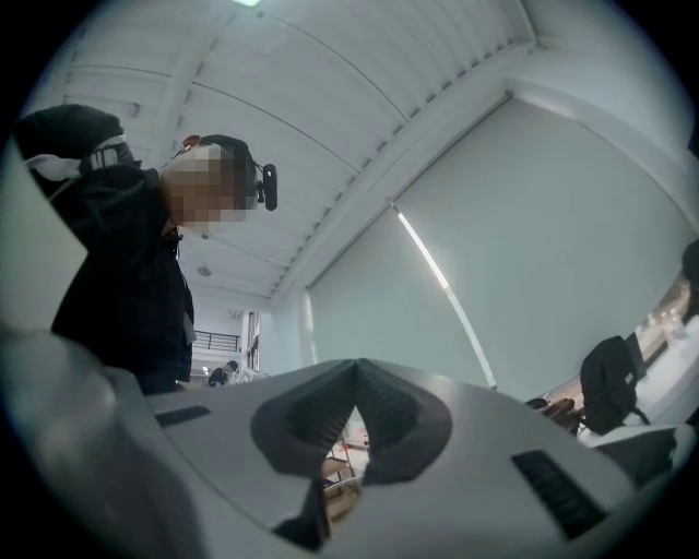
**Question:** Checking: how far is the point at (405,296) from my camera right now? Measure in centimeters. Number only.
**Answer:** 143.2

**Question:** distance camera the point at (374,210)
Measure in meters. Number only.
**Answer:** 1.595

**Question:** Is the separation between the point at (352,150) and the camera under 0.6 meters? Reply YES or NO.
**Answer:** NO

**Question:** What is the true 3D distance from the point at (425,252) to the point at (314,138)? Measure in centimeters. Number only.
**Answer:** 136.5

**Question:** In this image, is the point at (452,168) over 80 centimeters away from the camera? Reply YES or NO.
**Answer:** YES

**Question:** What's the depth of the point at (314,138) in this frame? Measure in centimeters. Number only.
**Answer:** 106.9

